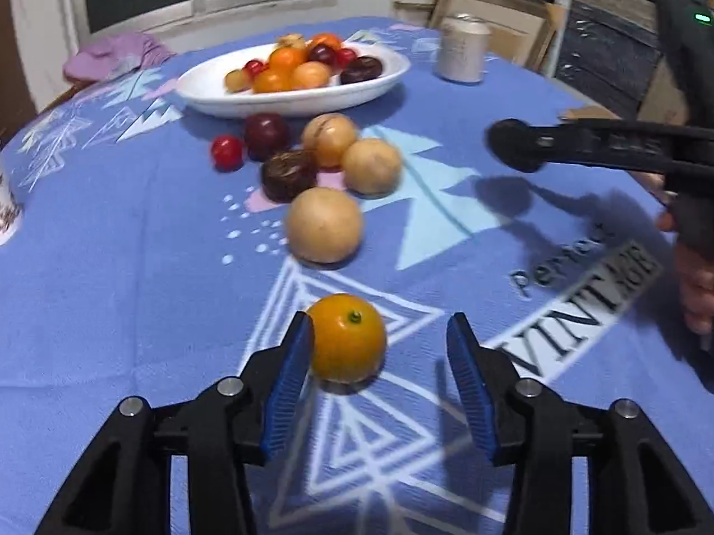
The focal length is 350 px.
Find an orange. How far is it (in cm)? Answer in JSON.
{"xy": [349, 329], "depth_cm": 12.9}
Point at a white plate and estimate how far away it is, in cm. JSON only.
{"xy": [212, 99], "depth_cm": 25.4}
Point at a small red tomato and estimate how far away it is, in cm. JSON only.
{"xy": [227, 152], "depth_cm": 24.1}
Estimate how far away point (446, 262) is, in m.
0.194
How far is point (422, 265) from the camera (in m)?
0.192
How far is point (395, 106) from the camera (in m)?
0.341
